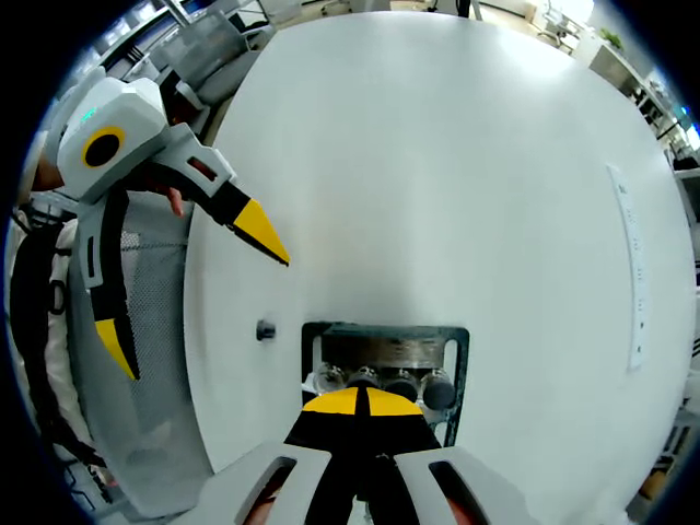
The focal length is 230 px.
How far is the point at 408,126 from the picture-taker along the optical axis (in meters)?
0.20

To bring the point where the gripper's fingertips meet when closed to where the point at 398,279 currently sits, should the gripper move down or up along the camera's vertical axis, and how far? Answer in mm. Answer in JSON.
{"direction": "up", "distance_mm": 62}

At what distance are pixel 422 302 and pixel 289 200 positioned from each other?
0.506ft

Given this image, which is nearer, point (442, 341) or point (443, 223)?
point (442, 341)

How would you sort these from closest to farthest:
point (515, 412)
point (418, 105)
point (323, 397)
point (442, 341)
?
point (323, 397) → point (442, 341) → point (515, 412) → point (418, 105)

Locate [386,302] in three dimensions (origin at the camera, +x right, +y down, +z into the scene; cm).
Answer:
(2.1, 1.8, 18.7)

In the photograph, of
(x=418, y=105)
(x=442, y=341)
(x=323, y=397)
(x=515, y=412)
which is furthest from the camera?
(x=418, y=105)

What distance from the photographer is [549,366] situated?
159mm

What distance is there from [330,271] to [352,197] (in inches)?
2.75

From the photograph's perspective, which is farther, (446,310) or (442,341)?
(446,310)

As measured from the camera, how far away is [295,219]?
205 mm

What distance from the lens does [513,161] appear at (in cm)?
18.2

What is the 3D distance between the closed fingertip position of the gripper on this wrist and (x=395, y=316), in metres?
0.07

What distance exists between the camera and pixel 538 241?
0.17 metres

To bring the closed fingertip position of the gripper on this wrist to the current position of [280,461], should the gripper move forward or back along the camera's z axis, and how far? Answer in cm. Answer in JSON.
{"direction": "back", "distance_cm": 7.8}

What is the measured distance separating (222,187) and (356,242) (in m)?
0.12

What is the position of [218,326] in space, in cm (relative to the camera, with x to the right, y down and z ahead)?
(-14.9, 4.9, 20.7)

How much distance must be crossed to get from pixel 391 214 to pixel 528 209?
0.458 ft

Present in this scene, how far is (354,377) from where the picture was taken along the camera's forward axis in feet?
0.44

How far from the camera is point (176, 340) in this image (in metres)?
0.23

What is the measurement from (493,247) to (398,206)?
0.302ft

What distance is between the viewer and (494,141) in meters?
0.19

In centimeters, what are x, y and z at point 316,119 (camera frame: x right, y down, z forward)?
(-5.0, -18.2, 21.6)

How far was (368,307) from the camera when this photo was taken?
0.19 m

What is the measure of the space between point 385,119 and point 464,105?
0.10 metres

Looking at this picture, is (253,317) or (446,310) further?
(253,317)

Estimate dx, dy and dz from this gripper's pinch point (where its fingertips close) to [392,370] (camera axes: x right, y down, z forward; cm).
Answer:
(1.6, -0.5, 1.3)
